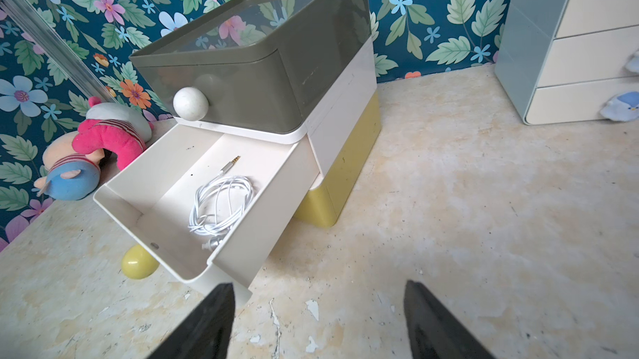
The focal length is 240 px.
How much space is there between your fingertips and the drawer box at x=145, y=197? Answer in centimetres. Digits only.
28
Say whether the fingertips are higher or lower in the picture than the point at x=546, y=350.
higher
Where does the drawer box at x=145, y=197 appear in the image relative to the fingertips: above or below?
above
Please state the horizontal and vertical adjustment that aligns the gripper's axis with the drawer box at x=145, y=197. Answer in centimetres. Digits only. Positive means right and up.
-21, -8
